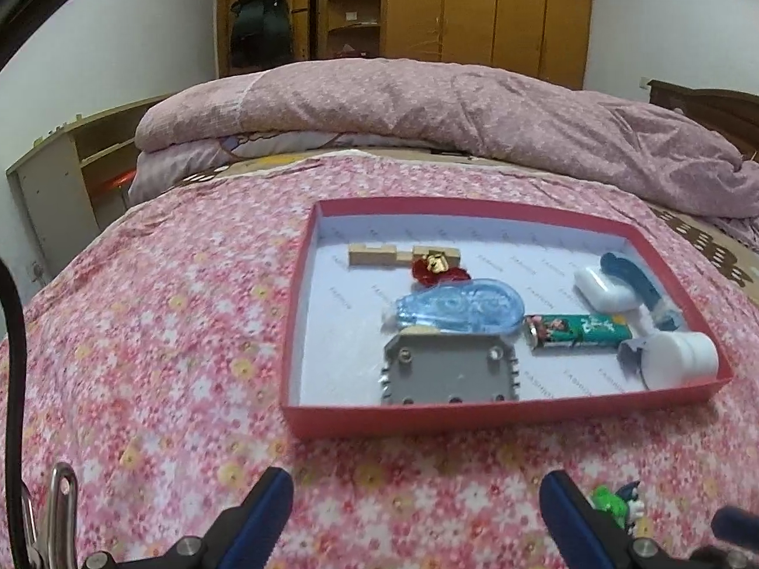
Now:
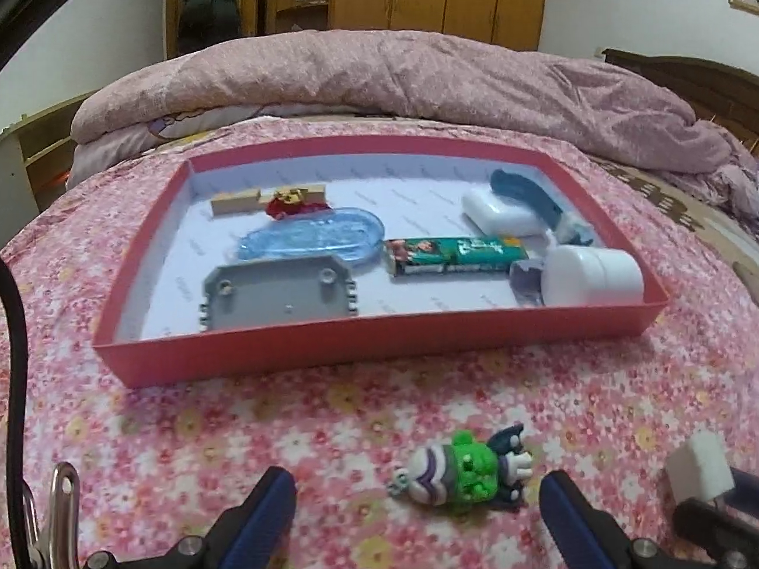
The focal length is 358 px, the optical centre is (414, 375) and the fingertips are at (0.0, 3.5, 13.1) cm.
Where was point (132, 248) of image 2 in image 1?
[289, 297]
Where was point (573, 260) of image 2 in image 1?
[672, 347]
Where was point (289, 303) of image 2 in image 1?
[461, 373]
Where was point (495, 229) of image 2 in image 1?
[605, 307]
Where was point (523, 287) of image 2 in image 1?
[628, 362]
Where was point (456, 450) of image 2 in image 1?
[600, 499]
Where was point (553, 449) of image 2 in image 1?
[651, 496]
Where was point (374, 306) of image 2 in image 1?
[524, 377]
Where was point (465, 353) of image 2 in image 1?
[591, 420]
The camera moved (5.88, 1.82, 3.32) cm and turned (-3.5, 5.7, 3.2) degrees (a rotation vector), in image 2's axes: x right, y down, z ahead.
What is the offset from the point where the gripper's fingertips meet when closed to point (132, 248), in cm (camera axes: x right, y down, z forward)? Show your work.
In image 1: (289, 297)
Lens distortion: too large to triangulate
Depth by eye ≈ 12.9 cm
Right of the camera ≈ -14.1 cm
Down from the camera ≈ -6.4 cm
From the fingertips = (right, down, depth) − fingertips = (-14.1, -6.4, 12.9) − (0.0, 3.5, 13.1) = (-14.1, -9.9, -0.2) cm
Between the fingers? no
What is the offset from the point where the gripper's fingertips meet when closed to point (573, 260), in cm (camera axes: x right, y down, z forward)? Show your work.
In image 1: (672, 347)
Lens distortion: large, but it has little effect on this depth
Without the rotation = (672, 347) rotated by (3.5, -5.7, -3.2) degrees = (621, 315)
Parallax in y = 315 − 260 = 55 px
Pixels from centre = 315 − 375 = -60 px
Depth = (focal length × move down − pixels from centre × move ahead) ÷ parallax = (358 × 1.82 − (-60) × 3.32) ÷ 55 = (651.56 − (-199.2)) ÷ 55 = 850.76 ÷ 55 = 15.5 cm
Right of the camera ≈ 7.7 cm
Down from the camera ≈ -5.6 cm
From the fingertips = (right, down, depth) − fingertips = (7.7, -5.6, 15.5) − (0.0, 3.5, 13.1) = (7.7, -9.1, 2.4) cm
Between the fingers? no
